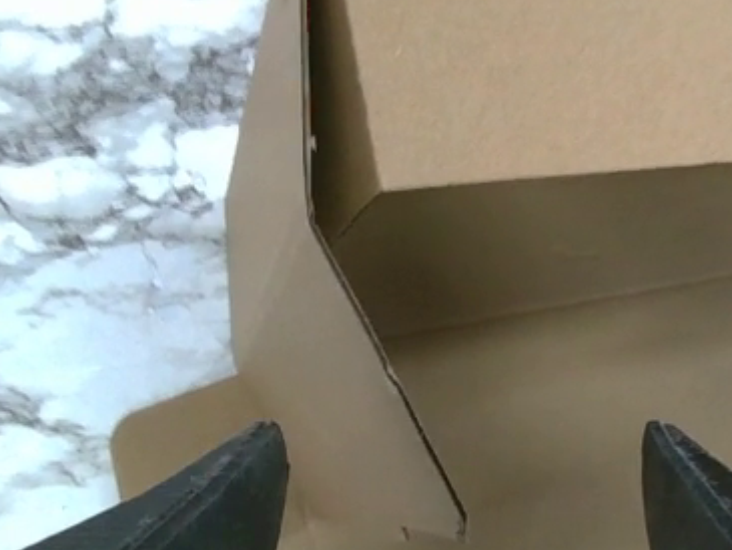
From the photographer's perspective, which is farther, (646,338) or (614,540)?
(646,338)

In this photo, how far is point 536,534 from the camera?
320mm

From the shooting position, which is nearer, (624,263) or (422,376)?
(422,376)

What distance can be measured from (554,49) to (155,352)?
19.5 cm

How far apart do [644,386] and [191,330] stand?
0.180m

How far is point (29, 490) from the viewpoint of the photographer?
0.290 metres

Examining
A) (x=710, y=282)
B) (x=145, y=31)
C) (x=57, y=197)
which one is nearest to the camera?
(x=57, y=197)

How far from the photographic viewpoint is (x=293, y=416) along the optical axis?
25.9cm

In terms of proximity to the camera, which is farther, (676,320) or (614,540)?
(676,320)

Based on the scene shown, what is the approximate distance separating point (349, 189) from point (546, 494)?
0.678 feet

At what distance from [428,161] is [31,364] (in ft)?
0.650

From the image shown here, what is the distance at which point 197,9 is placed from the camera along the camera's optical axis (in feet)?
1.125

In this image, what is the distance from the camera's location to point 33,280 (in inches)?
12.06

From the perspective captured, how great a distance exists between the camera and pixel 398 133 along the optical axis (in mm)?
148

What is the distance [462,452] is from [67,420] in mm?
135

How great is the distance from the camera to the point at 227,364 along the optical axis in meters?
0.313

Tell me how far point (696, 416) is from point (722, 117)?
21.7cm

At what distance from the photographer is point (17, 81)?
1.054 ft

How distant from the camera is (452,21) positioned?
15.6 cm

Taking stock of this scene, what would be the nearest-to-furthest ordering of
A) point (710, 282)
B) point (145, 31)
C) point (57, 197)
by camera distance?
point (57, 197)
point (145, 31)
point (710, 282)

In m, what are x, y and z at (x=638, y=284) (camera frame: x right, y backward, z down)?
(0.116, -0.357, 0.004)

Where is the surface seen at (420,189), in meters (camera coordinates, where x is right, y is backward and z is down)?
(0.010, -0.150, -0.014)

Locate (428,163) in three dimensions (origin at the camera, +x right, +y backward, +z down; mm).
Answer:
(11, -147, -18)
